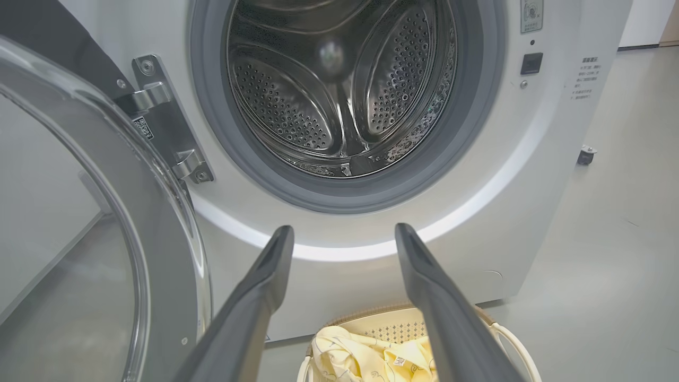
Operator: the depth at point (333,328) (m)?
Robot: around 0.385 m
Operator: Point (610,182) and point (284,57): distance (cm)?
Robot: around 109.9 cm
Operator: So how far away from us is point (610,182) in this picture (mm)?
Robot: around 832 mm
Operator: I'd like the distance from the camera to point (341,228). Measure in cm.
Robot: around 39.4 cm
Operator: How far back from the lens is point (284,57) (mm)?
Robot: around 539 mm
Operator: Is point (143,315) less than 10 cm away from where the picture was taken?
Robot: no
